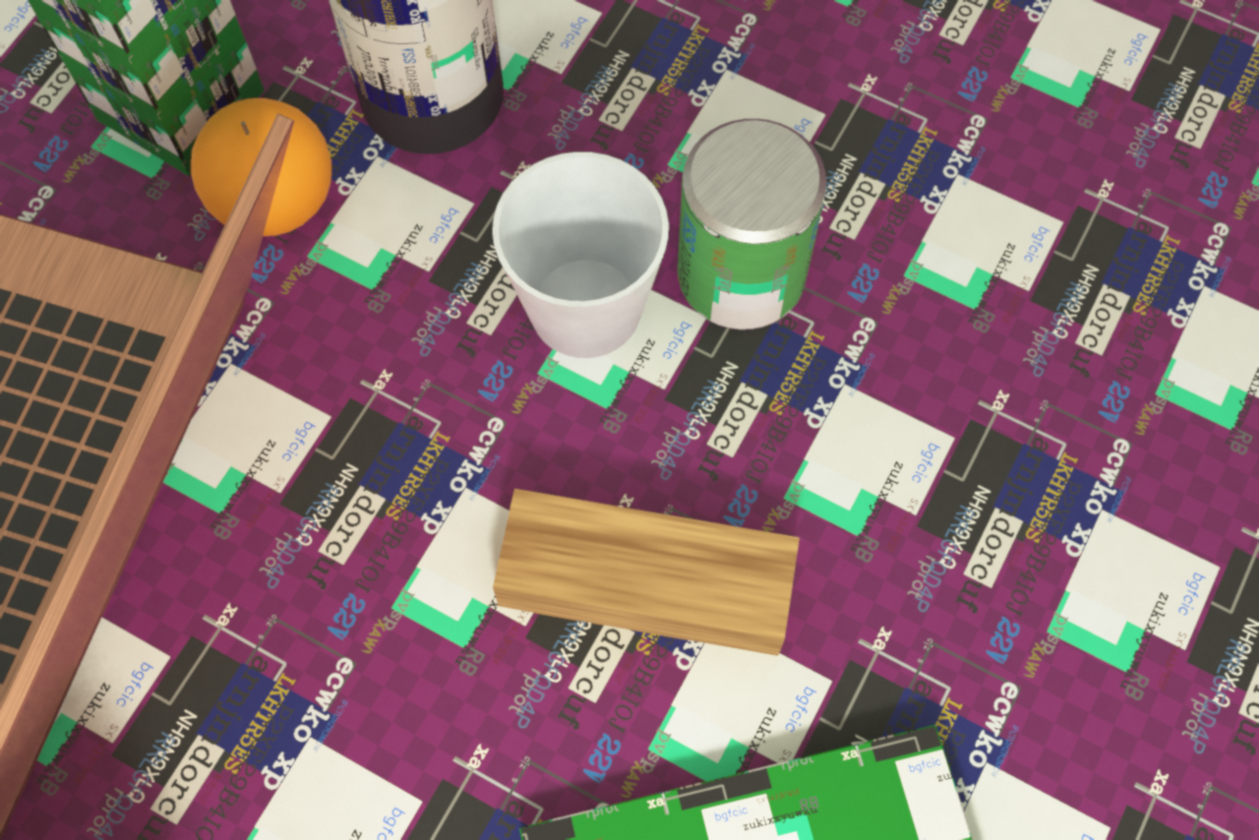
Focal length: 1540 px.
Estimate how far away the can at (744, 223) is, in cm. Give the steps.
True span ≈ 7.0 cm
Endpoints: (681, 214), (815, 233)
Span in the image = √((815 - 681)² + (233 - 214)²) = 135 px
Distance from the camera = focal length · true span / span in the image = 1540 · 7.0 / 135 = 79.9 cm
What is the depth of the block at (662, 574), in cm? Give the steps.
True span ≈ 15.0 cm
Endpoints: (501, 547), (790, 597)
Span in the image = √((790 - 501)² + (597 - 547)²) = 293 px
Distance from the camera = focal length · true span / span in the image = 1540 · 15.0 / 293 = 78.8 cm
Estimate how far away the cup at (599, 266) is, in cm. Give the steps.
True span ≈ 10.5 cm
Endpoints: (544, 160), (633, 332)
Span in the image = √((633 - 544)² + (332 - 160)²) = 194 px
Distance from the camera = focal length · true span / span in the image = 1540 · 10.5 / 194 = 83.4 cm
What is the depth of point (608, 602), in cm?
78.1
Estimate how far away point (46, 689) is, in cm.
66.3
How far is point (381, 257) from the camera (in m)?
0.896
